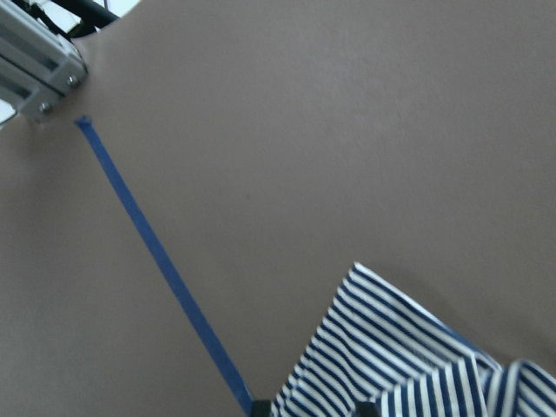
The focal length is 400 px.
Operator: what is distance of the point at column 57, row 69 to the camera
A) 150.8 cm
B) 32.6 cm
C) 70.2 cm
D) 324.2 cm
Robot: B
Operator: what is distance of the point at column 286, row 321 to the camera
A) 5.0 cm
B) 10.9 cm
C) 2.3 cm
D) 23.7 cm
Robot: D
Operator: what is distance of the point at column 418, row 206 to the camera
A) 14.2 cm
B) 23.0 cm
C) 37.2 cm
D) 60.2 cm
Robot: B
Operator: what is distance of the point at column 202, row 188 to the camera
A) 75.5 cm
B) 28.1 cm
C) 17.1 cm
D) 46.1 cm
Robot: B
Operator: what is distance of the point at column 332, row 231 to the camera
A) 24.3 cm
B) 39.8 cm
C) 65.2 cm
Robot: A
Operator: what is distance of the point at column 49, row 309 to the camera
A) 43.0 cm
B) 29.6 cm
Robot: B
